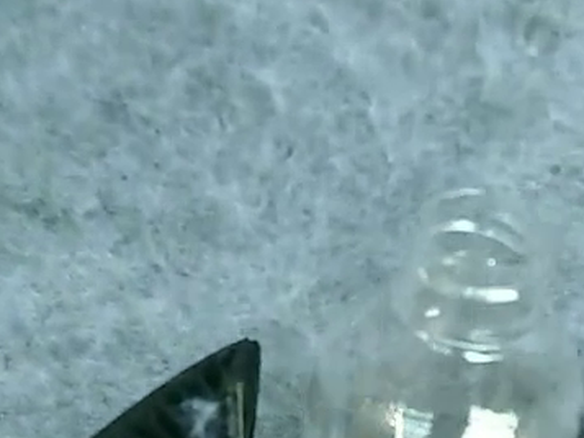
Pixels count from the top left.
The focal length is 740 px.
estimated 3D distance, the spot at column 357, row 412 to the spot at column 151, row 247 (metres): 0.05
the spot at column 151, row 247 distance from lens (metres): 0.13
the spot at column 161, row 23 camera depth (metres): 0.11
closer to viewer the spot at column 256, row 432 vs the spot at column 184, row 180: spot at column 184, row 180
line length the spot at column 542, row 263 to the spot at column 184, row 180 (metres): 0.06
